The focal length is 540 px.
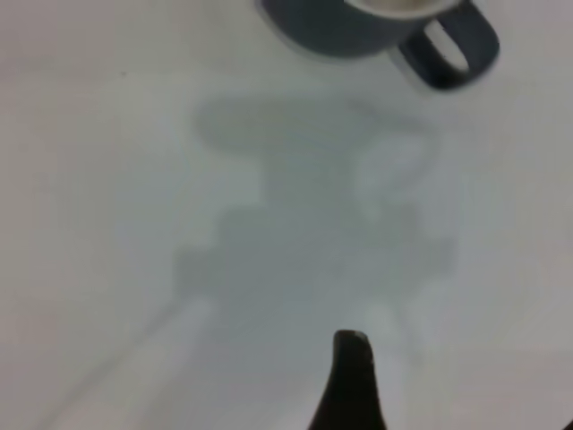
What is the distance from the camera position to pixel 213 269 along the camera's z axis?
0.983ft

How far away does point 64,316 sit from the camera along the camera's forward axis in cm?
28.9

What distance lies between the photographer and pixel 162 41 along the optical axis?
0.276 meters

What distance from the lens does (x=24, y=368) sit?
0.948 ft

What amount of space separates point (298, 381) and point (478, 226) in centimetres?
14.1

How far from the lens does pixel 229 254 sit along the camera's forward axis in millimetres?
300

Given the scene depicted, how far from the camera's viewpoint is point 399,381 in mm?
334

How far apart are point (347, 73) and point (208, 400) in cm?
19.9

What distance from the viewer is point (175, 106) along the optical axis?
0.924ft

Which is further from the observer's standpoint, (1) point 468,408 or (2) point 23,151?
(1) point 468,408

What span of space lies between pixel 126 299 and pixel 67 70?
0.396 ft

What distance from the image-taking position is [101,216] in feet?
0.930

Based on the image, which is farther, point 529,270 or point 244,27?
point 529,270

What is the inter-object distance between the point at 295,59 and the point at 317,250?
105mm

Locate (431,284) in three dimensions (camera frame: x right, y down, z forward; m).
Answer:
(0.089, 0.039, 0.327)

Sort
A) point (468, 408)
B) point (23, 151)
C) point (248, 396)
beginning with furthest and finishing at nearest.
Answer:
point (468, 408), point (248, 396), point (23, 151)

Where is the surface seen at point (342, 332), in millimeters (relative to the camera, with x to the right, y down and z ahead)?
(36, 67, 321)

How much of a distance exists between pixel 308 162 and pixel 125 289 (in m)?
0.120

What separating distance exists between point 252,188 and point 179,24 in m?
0.091

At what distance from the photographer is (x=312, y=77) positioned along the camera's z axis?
11.52 inches

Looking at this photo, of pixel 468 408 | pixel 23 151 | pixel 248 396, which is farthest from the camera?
pixel 468 408

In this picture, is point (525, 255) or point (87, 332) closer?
point (87, 332)

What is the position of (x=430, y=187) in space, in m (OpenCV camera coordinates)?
(0.086, -0.018, 0.316)
